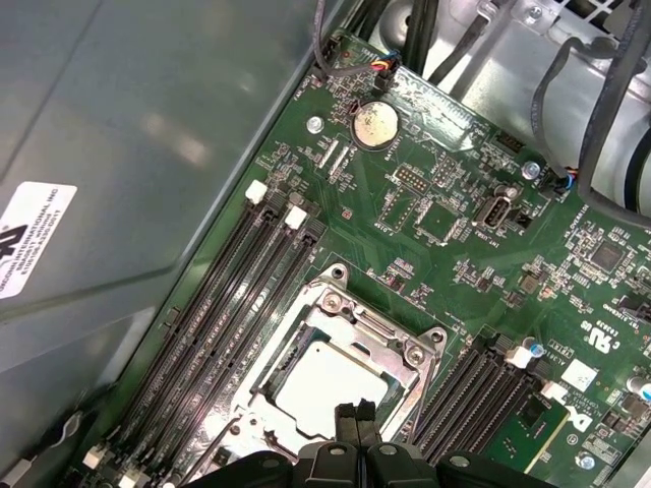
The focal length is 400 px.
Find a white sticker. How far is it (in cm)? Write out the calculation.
Position in the image: (580, 375)
Edge pixels: (568, 368), (591, 382)
Apparent span = √((591 - 568)² + (382 - 368)²) = 27 px
Actual span ≈ 1.3 cm
Distance from the camera = focal length × actual span / apparent span = 400 × 1.3 / 27 = 19.3 cm
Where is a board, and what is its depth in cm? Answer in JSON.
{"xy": [545, 277], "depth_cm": 18.5}
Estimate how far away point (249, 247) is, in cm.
19.0
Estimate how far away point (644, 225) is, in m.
0.176
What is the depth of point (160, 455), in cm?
19.9
